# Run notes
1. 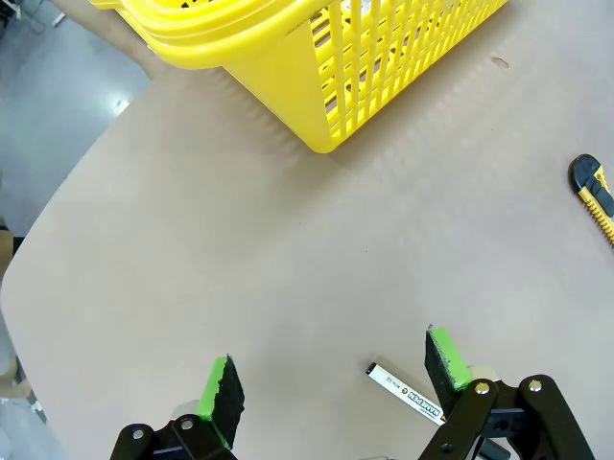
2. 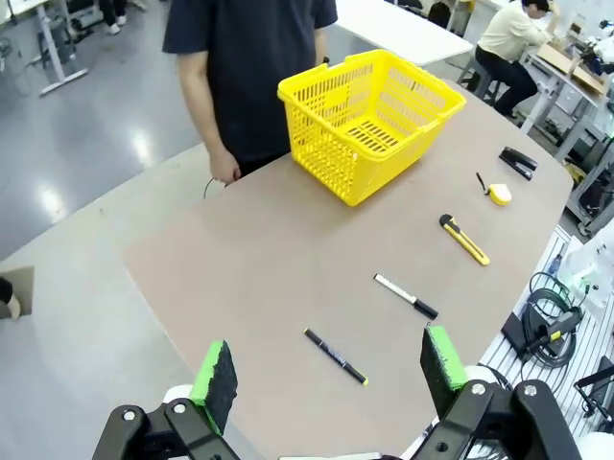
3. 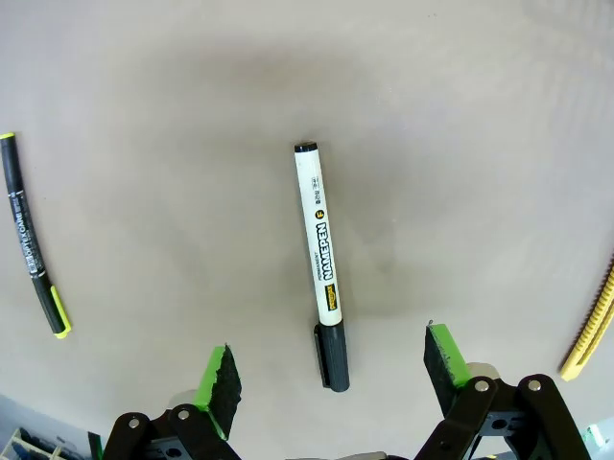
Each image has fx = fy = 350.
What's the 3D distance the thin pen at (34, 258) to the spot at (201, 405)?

5.9 inches

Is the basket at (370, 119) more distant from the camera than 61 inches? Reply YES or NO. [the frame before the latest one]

NO

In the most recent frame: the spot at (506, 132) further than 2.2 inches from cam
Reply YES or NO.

YES

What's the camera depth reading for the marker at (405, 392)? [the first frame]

8.7 inches

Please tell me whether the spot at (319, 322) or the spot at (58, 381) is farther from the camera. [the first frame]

the spot at (58, 381)

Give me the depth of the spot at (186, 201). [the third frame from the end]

10.9 inches

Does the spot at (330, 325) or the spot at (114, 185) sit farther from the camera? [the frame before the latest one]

the spot at (114, 185)

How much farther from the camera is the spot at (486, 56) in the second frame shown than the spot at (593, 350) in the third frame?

74.8 inches

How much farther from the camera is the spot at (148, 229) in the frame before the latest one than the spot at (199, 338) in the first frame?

54.3 inches

